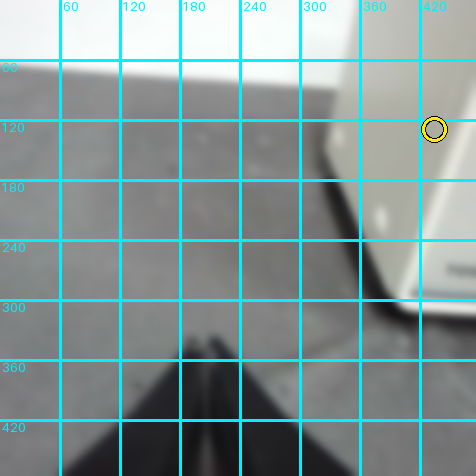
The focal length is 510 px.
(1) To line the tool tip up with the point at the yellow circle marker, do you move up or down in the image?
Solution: up
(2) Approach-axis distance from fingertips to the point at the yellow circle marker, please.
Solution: ~13.5 cm
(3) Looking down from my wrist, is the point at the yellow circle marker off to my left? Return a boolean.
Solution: false
